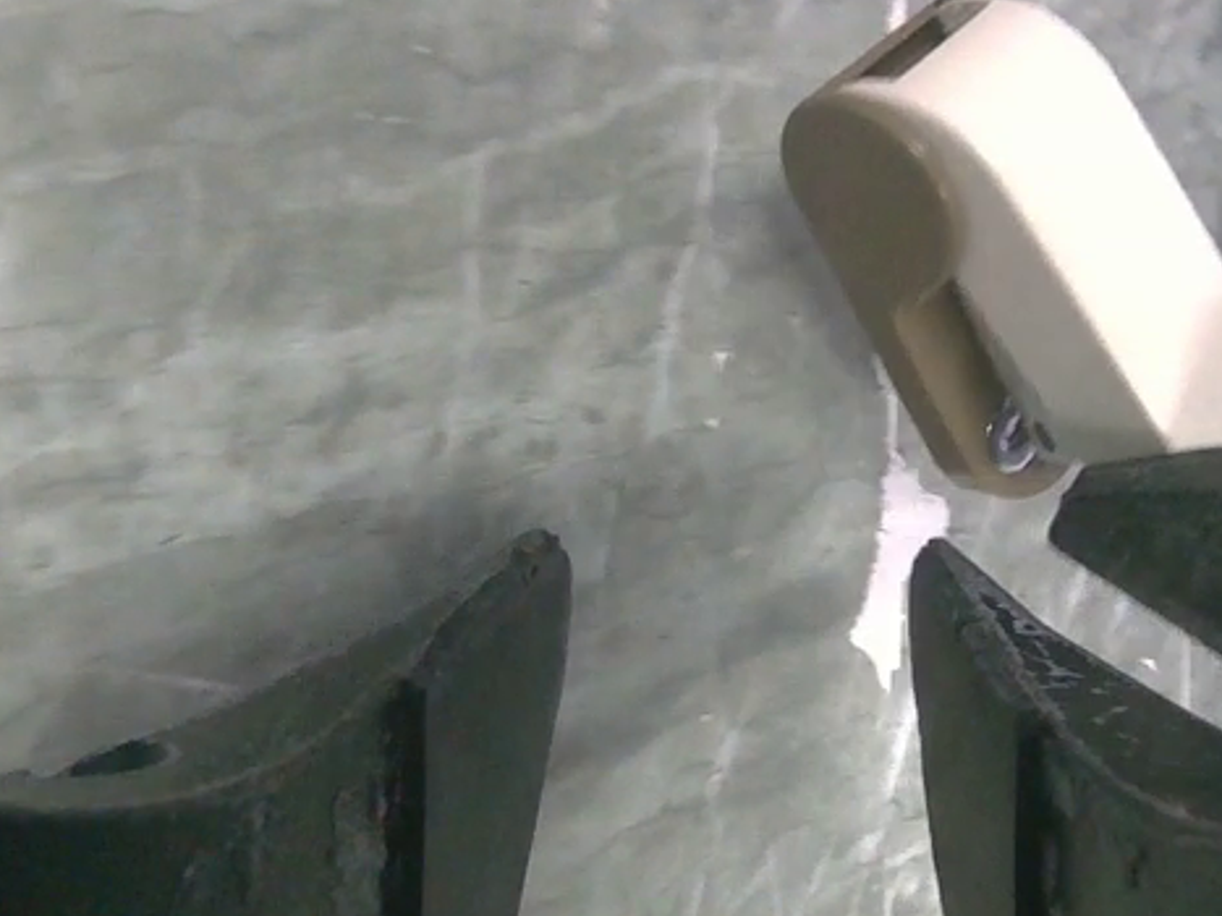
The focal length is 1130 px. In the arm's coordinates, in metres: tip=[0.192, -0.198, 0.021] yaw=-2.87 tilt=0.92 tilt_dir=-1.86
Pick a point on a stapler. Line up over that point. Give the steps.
Stapler: at (1055, 312)
Going straight down, the gripper lands at: (670, 529)
Gap right in the image ≈ 0.015 m
Gap up in the image ≈ 0.034 m
Image right, in the arm's axes = (cos(yaw), sin(yaw)) = (cos(-2.87), sin(-2.87)) = (-0.963, -0.268)
Image up, in the arm's axes = (-sin(yaw), cos(yaw)) = (0.268, -0.963)
Move = gap right * image right + gap up * image up = 0.015 * (-0.963, -0.268) + 0.034 * (0.268, -0.963) = (-0.005, -0.037) m
Goal = tip + move = (0.192, -0.198) + (-0.005, -0.037) = (0.187, -0.235) m
Distance to move = sqrt((-0.005)^2 + (-0.037)^2) = 0.037 m
Lined up before the move (within 0.02 m)? 0.037 >= 0.02, so no
